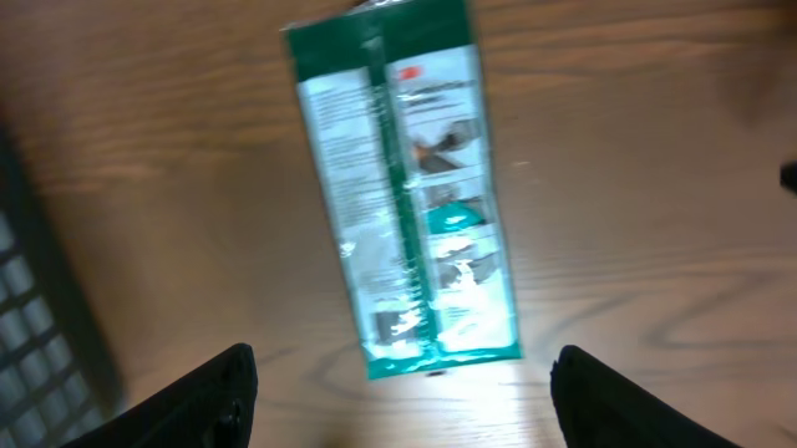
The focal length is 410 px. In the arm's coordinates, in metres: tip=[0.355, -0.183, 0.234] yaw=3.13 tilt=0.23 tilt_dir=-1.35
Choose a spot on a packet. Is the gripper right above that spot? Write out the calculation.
Packet: at (386, 60)
Going straight down, the gripper lands at: (416, 201)
Offset right in the picture ≈ -0.024 m
Offset up in the picture ≈ 0.104 m
Picture right, in the arm's axes = (cos(yaw), sin(yaw)) = (cos(3.13), sin(3.13)) = (-1.000, 0.012)
Picture up, in the arm's axes = (-sin(yaw), cos(yaw)) = (-0.012, -1.000)
Move = offset right × picture right + offset up × picture up = -0.024 × (-1.000, 0.012) + 0.104 × (-0.012, -1.000) = (0.023, -0.104) m
New position = tip + move = (0.355, -0.183) + (0.023, -0.104) = (0.378, -0.287) m
Distance to move = √(0.023² + (-0.104)²) = 0.107 m
Lined up (within 0.02 m)? 0.107 ≥ 0.02, so no
